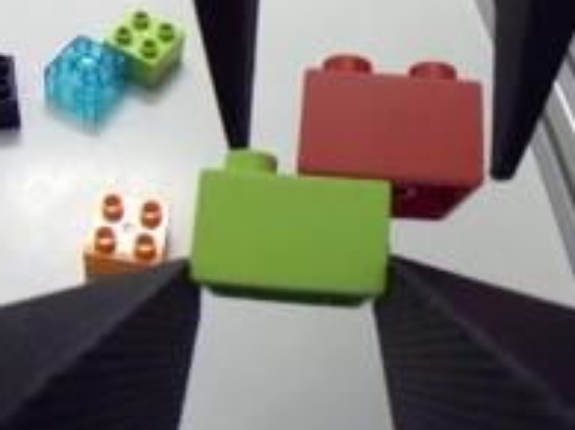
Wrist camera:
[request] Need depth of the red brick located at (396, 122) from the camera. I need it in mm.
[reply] around 118 mm
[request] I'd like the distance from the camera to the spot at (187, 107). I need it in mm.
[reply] around 332 mm
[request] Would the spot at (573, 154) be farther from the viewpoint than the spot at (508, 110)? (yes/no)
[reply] yes
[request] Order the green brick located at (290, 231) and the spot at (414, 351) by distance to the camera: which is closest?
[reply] the spot at (414, 351)
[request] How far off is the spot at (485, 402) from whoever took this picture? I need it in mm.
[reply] around 59 mm
